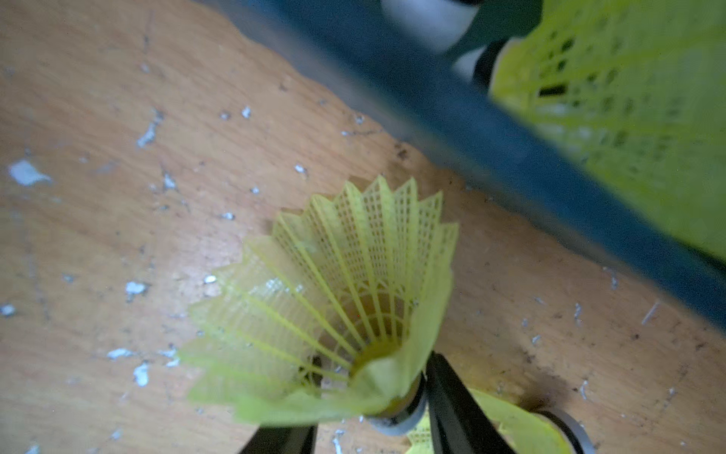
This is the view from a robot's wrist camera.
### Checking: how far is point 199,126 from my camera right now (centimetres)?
7.8cm

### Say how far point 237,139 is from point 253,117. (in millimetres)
8mm

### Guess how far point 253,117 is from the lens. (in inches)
3.2in

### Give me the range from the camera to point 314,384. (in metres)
0.094m

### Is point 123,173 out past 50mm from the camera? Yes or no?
yes

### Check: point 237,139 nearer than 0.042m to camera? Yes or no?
no

